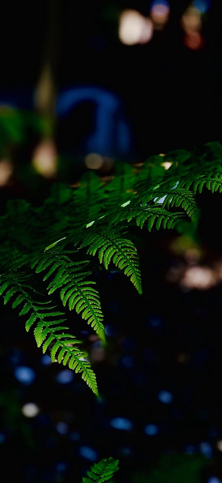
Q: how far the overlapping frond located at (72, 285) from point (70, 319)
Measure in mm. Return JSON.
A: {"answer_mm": 57}
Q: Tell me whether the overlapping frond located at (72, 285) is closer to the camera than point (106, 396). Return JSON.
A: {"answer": true}
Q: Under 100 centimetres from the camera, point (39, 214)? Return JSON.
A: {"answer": true}
